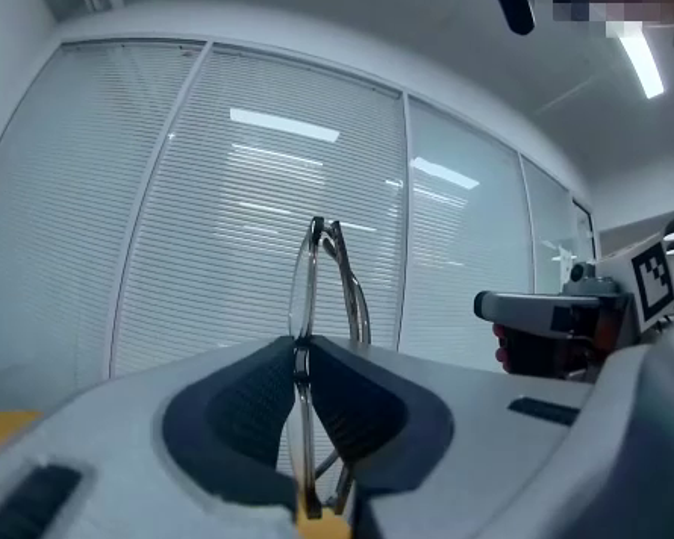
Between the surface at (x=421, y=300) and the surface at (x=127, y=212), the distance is 1243mm.
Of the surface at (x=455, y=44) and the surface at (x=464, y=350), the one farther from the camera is the surface at (x=455, y=44).
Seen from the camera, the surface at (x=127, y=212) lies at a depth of 608mm.
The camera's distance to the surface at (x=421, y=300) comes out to 1013mm.
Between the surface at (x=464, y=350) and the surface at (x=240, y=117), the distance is 1514mm.
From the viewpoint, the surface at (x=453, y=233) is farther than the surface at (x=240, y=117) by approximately 334mm.
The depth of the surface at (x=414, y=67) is 1102mm.
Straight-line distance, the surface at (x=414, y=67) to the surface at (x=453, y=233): 1088mm.
